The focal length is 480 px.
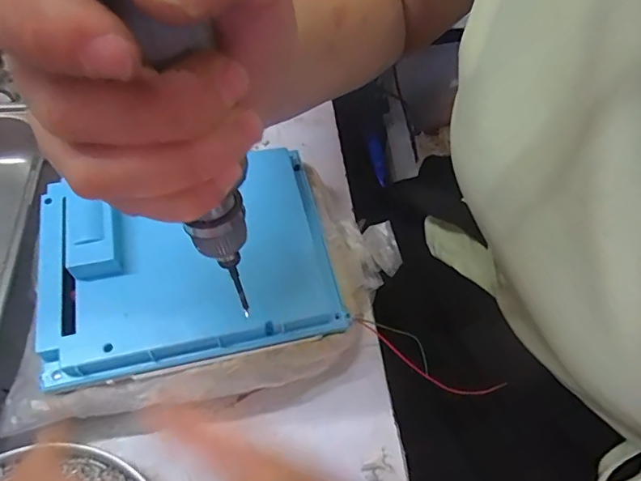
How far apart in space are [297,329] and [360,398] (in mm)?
67

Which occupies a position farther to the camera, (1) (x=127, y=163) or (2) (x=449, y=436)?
(2) (x=449, y=436)

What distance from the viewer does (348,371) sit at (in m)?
0.303

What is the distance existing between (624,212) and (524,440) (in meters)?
0.268

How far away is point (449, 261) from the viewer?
396mm

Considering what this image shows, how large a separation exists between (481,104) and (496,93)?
0.012 metres

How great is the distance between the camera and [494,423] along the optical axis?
0.416 m

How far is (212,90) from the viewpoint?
128mm

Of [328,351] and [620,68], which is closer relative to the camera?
[620,68]

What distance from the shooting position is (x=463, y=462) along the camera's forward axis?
0.403 meters

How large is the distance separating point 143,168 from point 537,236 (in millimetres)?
190

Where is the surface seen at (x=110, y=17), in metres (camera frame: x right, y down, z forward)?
(-0.044, -0.047, 0.102)

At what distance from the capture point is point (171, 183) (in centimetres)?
13.6

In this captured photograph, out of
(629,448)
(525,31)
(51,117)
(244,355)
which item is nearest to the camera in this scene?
(51,117)

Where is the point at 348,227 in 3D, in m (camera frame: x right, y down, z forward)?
(0.019, -0.009, 0.328)

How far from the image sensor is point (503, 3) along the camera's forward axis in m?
0.240

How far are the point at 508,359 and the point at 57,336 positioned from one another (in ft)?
1.211

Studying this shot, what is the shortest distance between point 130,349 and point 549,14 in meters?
0.255

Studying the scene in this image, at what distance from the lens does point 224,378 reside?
0.259m

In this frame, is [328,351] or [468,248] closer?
[328,351]

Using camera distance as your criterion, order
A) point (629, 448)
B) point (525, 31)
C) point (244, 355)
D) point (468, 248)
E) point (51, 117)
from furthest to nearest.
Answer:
point (468, 248)
point (629, 448)
point (244, 355)
point (525, 31)
point (51, 117)

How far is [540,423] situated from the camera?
403 millimetres

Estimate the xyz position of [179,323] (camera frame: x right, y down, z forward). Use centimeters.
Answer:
(-7.2, 4.2, 24.8)
